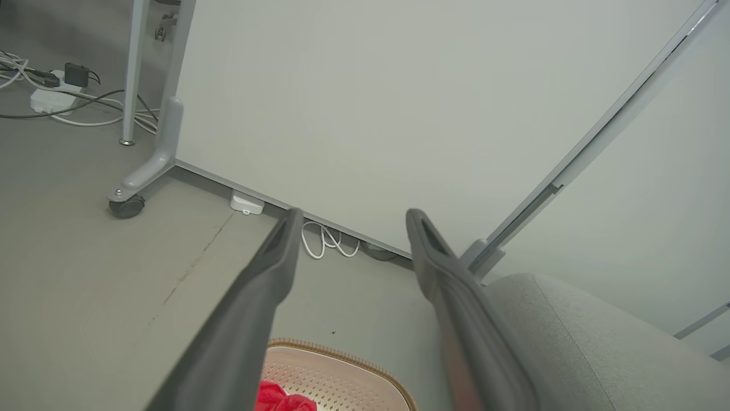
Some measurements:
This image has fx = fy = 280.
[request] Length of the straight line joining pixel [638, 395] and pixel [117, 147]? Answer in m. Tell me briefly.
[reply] Best guess: 1.26 m.
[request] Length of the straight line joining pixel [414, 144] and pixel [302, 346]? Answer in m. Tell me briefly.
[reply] Best guess: 0.52 m.
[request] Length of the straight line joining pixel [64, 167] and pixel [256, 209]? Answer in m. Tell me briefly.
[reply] Best guess: 0.46 m.
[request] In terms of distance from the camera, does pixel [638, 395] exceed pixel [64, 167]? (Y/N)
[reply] N
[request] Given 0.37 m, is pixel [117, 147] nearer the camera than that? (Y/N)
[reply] N
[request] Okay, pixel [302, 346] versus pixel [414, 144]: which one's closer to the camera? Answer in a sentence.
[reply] Pixel [302, 346] is in front.
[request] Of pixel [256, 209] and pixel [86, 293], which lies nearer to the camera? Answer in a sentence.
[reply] Pixel [86, 293] is nearer.
